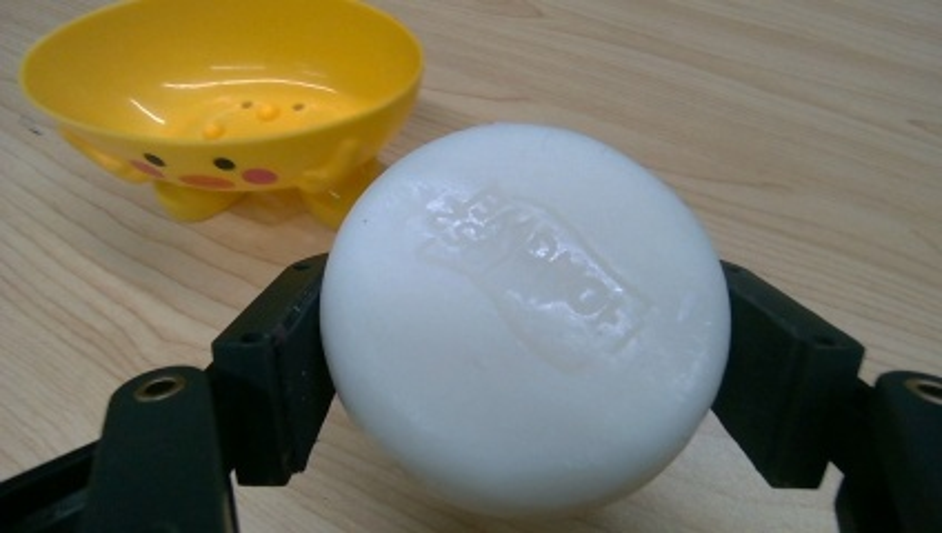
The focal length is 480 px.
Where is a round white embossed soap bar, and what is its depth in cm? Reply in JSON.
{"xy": [525, 303], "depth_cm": 6.9}
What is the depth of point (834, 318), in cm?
16.3
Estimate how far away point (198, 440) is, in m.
0.054
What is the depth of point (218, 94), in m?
0.186
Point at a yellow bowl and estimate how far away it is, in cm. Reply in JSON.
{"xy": [227, 98], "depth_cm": 18.6}
